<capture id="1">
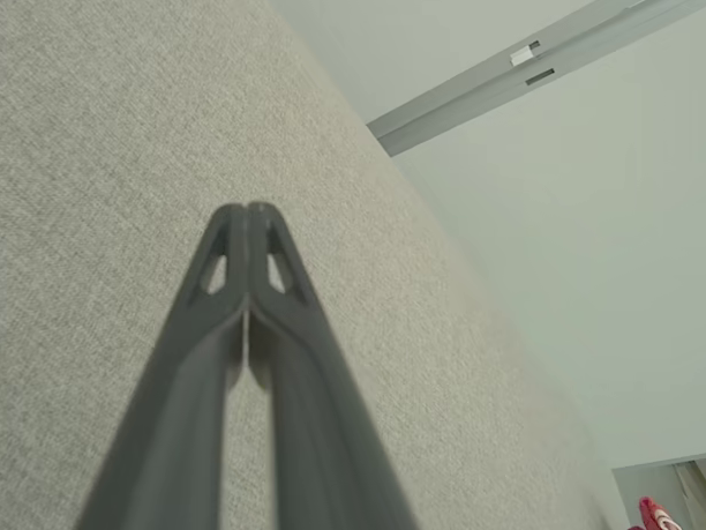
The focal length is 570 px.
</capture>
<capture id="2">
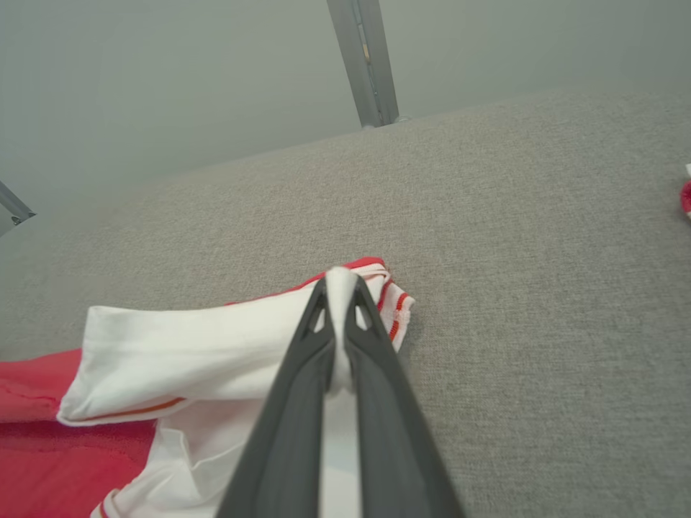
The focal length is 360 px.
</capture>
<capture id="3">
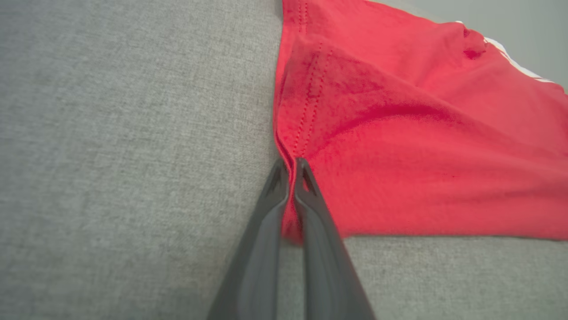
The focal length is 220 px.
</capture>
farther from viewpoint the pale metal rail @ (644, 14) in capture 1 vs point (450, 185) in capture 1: Point (450, 185) in capture 1.
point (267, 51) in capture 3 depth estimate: 5.4in.
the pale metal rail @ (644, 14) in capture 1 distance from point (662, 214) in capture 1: 12.7in.
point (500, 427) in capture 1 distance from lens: 17.1in.
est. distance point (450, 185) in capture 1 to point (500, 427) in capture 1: 20.3in.
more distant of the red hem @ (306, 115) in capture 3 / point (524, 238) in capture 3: Point (524, 238) in capture 3.
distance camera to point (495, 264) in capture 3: 4.6in.
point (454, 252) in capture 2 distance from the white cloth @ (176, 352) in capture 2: 6.3in.
